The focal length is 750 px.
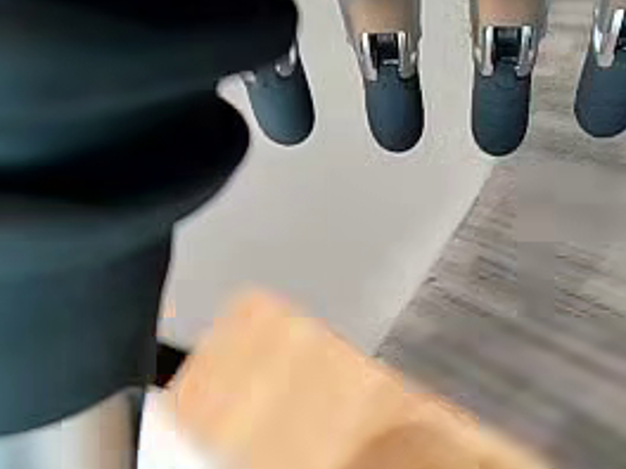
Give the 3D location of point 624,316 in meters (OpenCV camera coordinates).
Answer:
(0.358, 0.092, 0.814)

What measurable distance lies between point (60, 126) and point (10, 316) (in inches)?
0.63

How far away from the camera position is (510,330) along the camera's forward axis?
922 mm

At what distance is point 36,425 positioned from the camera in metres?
0.069

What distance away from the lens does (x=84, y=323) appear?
0.064 m

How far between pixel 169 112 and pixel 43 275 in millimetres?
15

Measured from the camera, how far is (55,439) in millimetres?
71

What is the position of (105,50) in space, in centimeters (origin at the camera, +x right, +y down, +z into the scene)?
(-1.2, -1.1, 5.1)

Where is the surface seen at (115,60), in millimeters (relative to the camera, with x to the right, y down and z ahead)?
(-12, -11, 52)

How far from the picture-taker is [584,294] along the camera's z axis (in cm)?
86.6

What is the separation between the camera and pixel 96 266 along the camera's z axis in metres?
0.061

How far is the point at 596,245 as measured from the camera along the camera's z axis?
883mm

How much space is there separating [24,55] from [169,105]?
0.51 inches

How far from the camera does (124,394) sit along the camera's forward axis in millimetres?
75

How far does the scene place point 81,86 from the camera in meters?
0.051
